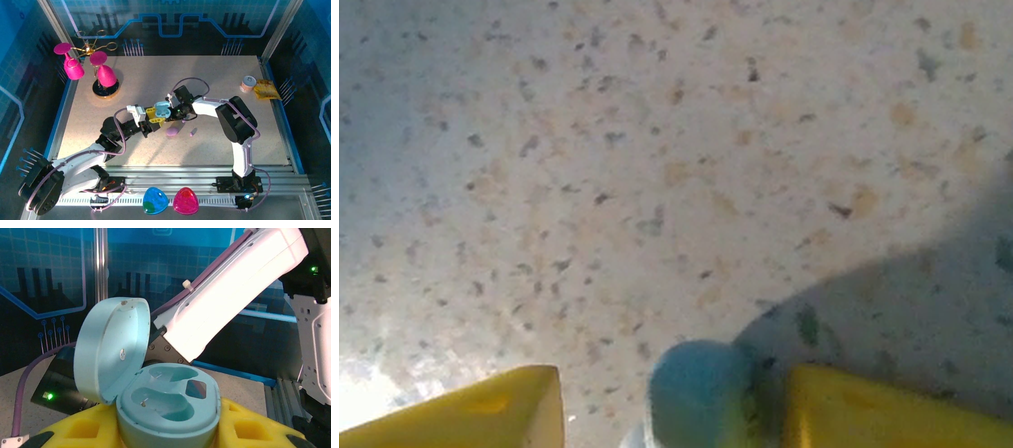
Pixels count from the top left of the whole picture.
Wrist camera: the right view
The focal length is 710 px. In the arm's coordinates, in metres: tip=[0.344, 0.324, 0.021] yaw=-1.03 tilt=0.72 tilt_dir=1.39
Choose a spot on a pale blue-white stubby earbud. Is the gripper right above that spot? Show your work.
Pale blue-white stubby earbud: at (698, 433)
Going straight down, the gripper lands at: (673, 401)
Offset right in the image ~ 0.005 m
Offset up in the image ~ -0.002 m
Image right, in the arm's axes = (cos(yaw), sin(yaw)) = (cos(-1.03), sin(-1.03)) = (0.515, -0.857)
Image up, in the arm's axes = (-sin(yaw), cos(yaw)) = (0.857, 0.515)
Move = offset right * image right + offset up * image up = 0.005 * (0.515, -0.857) + (-0.002) * (0.857, 0.515) = (0.001, -0.005) m
Target = tip + move = (0.344, 0.324) + (0.001, -0.005) = (0.345, 0.319) m
Distance to move = sqrt(0.001**2 + (-0.005)**2) = 0.005 m
Lined up (within 0.02 m)? 0.005 < 0.02, so yes
